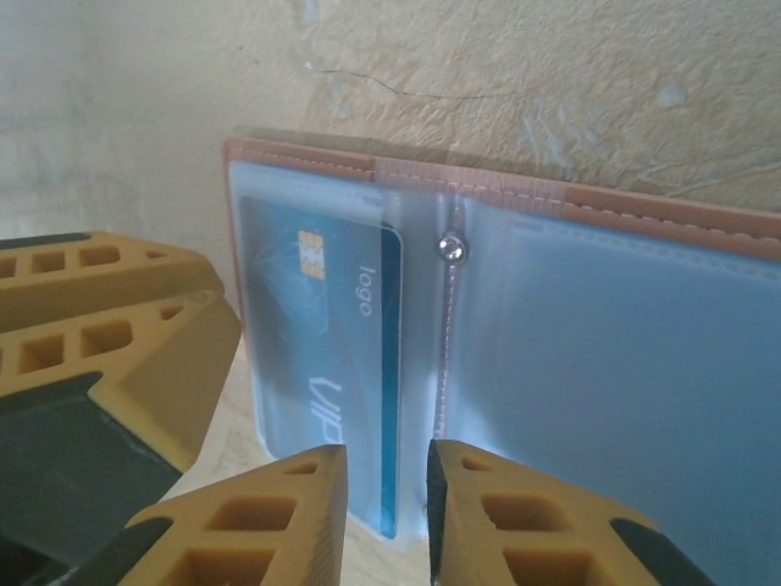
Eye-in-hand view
Q1. From the gripper's fingertips, is the card holder at pixel (581, 332) at most 3 inches away in a straight line?
A1. yep

Q2. With the card holder at pixel (581, 332) as the reference, is the blue credit card at pixel (321, 274) to its left or right in the image?
A2. left

Q3. In this image, which way should the gripper move vertically to get farther from the blue credit card at pixel (321, 274)? Answer up or down.
A3. down

